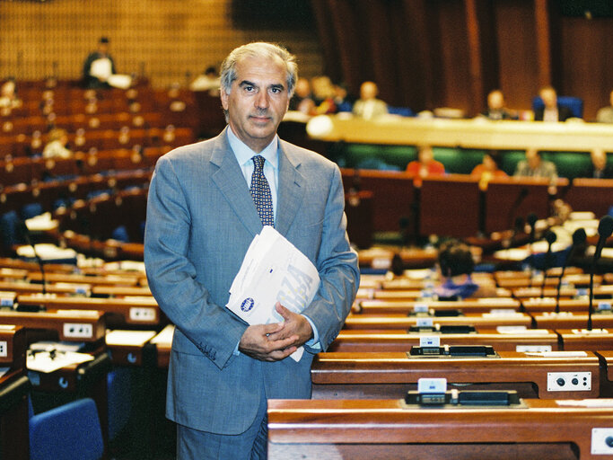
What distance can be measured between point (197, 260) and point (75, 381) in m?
1.00

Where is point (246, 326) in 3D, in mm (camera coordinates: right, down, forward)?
(-129, 208, 1733)

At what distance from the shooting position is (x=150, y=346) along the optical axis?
282 centimetres

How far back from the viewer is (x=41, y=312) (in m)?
2.68

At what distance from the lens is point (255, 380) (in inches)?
70.1

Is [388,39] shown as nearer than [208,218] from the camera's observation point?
No

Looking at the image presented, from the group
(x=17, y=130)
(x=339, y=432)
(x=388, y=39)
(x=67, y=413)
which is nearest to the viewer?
(x=339, y=432)

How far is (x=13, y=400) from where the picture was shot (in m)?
2.20

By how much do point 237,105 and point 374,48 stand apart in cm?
1156

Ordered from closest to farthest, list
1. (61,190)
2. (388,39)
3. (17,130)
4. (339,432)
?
(339,432) → (61,190) → (17,130) → (388,39)

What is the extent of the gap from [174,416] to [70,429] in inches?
30.8

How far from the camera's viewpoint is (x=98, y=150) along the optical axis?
9.72m

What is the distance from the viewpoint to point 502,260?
5190mm

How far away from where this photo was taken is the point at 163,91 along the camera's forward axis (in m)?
11.9

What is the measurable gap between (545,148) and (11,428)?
7392 mm

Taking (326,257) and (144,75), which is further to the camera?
(144,75)

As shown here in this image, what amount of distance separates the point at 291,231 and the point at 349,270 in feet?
0.60

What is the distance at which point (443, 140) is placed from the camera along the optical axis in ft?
30.3

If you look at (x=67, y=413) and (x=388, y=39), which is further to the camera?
(x=388, y=39)

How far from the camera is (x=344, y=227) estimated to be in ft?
6.38

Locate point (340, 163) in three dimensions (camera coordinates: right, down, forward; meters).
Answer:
(0.40, -0.79, 9.51)

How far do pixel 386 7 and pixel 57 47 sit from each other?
584cm

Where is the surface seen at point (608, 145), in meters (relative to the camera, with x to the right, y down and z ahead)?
(3.09, -0.86, 8.29)
